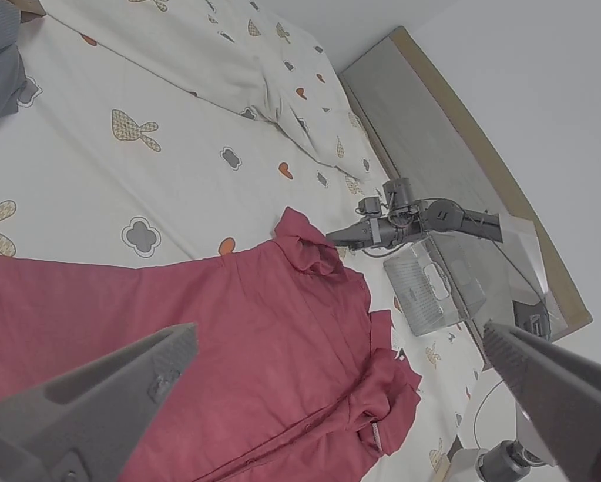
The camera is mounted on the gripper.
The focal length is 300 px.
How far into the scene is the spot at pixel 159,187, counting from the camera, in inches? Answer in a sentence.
The spot at pixel 159,187 sits 15.2 inches from the camera.
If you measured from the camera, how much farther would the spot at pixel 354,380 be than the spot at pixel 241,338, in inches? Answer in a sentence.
The range offset of the spot at pixel 354,380 beyond the spot at pixel 241,338 is 3.7 inches.
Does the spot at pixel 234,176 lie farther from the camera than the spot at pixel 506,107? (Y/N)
N
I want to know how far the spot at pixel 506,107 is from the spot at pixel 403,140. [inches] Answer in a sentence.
The actual distance between the spot at pixel 506,107 and the spot at pixel 403,140 is close to 19.3 inches.
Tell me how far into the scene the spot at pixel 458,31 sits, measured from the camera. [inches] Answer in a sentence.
From where the picture was taken, the spot at pixel 458,31 is about 44.4 inches away.
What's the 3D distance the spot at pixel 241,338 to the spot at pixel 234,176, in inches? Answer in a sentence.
Going straight from the spot at pixel 241,338 to the spot at pixel 234,176 covers 10.5 inches.
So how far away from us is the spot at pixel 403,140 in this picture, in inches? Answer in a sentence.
The scene depth at the spot at pixel 403,140 is 47.5 inches.
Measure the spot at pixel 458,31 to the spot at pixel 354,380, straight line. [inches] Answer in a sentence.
The segment joining the spot at pixel 458,31 and the spot at pixel 354,380 has a length of 60.6 inches.
